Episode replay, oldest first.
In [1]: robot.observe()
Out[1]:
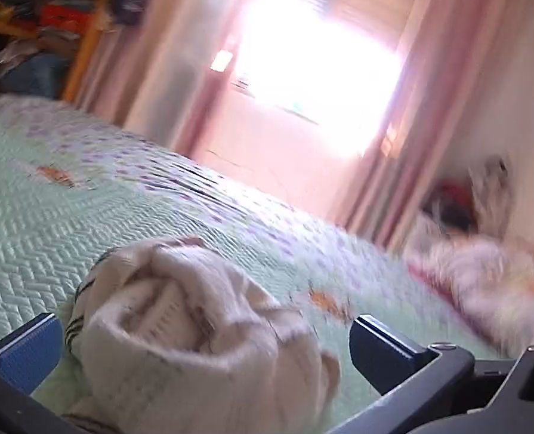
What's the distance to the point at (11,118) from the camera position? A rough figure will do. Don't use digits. one hundred six centimetres
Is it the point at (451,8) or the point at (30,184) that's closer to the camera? the point at (30,184)
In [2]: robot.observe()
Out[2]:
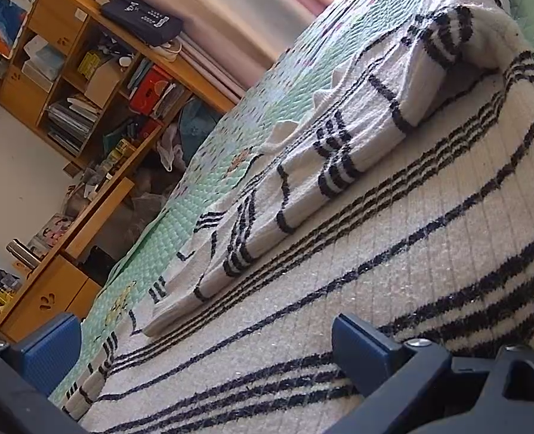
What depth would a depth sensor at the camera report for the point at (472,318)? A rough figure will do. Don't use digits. eleven centimetres
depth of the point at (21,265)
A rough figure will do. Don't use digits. one hundred ninety-nine centimetres
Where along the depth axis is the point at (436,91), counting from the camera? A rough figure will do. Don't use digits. nineteen centimetres
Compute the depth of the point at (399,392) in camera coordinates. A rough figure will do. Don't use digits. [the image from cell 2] seven centimetres
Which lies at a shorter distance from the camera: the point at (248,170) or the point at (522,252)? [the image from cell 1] the point at (522,252)
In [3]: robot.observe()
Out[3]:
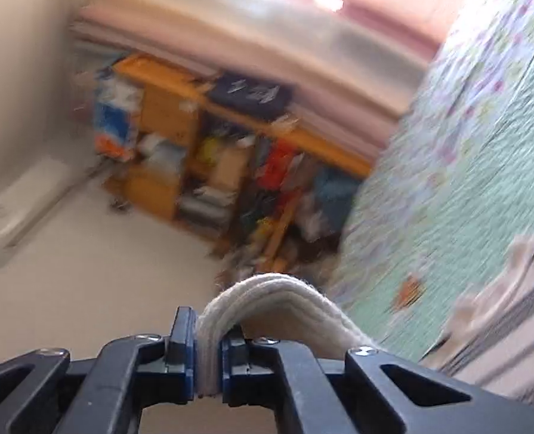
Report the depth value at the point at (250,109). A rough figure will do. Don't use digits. two hundred thirty-two centimetres
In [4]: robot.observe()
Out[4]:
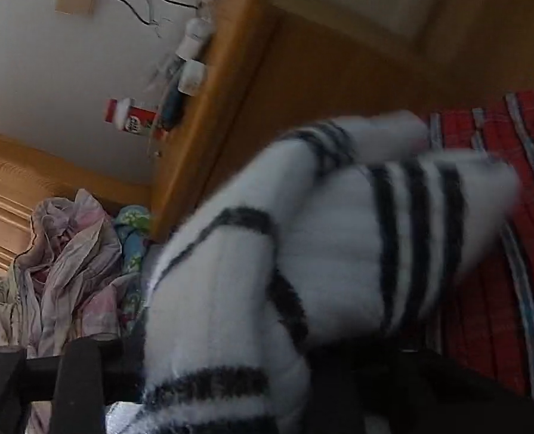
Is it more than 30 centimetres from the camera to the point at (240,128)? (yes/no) yes
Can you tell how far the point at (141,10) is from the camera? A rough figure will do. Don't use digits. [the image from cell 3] two hundred forty-one centimetres
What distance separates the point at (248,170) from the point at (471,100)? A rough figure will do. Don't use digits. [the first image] one hundred forty-three centimetres
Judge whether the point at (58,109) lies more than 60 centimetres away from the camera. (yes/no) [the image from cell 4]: yes
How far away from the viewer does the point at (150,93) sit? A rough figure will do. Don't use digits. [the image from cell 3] two hundred forty centimetres
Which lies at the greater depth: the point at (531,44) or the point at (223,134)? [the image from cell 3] the point at (223,134)
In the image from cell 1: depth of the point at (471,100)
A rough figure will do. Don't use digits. two hundred forty-two centimetres
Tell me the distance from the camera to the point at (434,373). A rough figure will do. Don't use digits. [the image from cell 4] eight centimetres
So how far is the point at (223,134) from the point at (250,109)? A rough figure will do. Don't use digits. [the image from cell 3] twenty-nine centimetres
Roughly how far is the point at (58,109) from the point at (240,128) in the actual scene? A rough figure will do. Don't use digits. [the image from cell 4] sixty-one centimetres
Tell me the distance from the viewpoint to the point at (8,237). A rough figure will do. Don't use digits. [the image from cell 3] two hundred twenty-nine centimetres
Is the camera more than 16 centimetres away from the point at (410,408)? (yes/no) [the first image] no
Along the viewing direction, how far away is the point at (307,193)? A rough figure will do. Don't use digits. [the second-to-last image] two hundred fifty centimetres
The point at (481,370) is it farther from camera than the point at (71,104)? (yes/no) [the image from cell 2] no
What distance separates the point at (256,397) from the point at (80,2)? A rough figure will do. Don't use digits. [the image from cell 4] ninety-nine centimetres
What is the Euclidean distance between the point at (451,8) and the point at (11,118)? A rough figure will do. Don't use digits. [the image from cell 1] two hundred forty-three centimetres
